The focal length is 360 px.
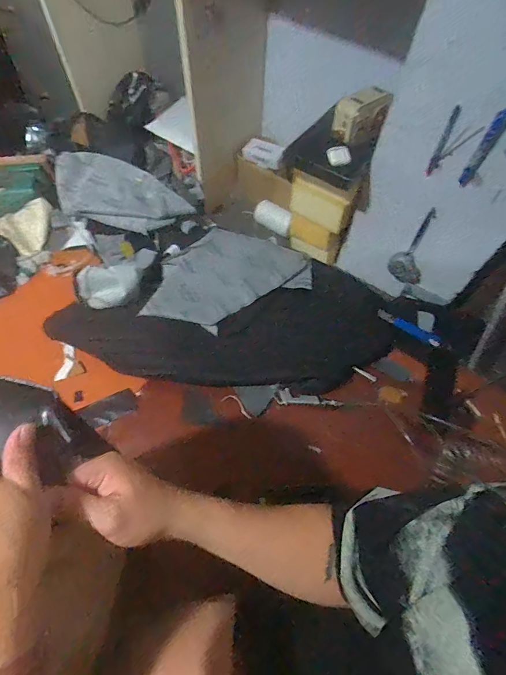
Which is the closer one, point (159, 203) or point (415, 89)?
point (415, 89)

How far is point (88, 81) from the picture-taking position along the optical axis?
44.60 inches

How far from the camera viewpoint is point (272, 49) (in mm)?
949

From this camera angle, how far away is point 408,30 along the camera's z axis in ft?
2.019

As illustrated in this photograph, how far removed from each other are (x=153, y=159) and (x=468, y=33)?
889 mm

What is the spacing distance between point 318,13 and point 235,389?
2.829 ft

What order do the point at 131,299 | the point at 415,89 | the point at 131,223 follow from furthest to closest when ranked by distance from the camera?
the point at 131,223 → the point at 131,299 → the point at 415,89

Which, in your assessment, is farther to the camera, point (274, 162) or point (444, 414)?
point (274, 162)

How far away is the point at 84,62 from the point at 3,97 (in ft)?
1.057

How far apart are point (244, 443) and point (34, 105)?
127.5 centimetres

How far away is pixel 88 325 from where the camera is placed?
2.932 feet

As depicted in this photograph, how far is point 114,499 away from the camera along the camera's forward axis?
0.307 meters

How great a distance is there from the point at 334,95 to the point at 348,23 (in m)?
0.152

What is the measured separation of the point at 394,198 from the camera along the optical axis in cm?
85.3

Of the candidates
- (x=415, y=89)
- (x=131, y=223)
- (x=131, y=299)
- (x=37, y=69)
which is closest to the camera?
(x=415, y=89)

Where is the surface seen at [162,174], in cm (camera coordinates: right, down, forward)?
(-28.1, -50.5, 112.3)

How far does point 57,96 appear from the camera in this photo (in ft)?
3.814

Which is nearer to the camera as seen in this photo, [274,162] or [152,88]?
[274,162]

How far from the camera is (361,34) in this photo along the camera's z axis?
730 millimetres

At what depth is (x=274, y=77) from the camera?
99.4 cm

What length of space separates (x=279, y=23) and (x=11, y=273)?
947 millimetres

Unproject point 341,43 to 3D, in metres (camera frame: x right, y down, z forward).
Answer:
(0.193, -0.645, 0.792)

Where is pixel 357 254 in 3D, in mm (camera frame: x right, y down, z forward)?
(292, -231, 1006)
